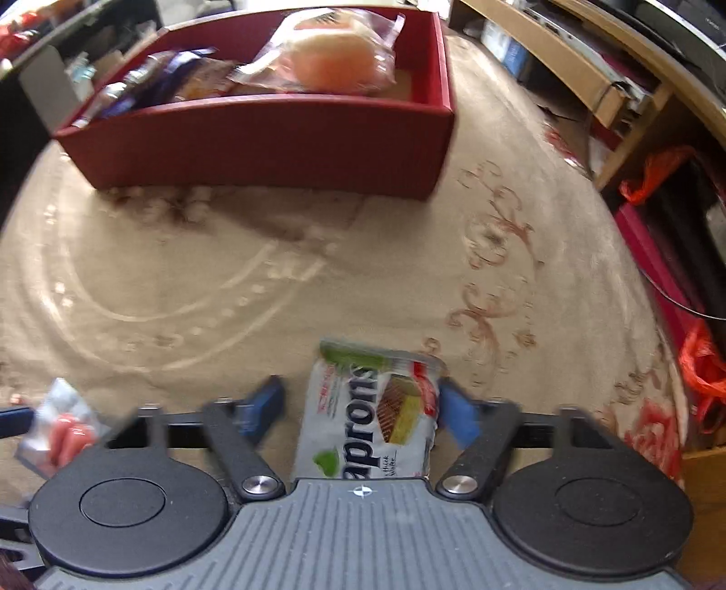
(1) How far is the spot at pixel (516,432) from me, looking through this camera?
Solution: 3 in
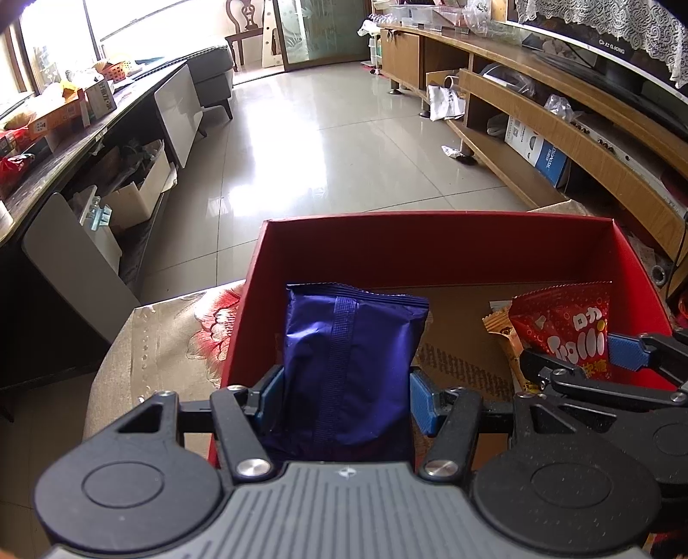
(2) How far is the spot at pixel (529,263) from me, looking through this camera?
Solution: 9 in
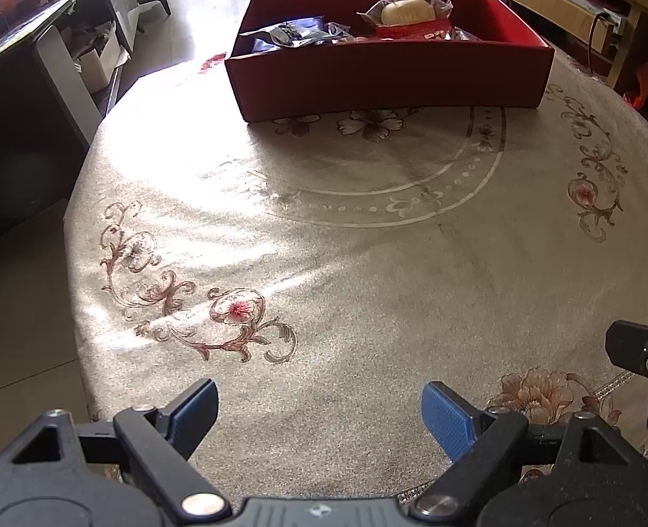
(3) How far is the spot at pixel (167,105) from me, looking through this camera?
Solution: 15 in
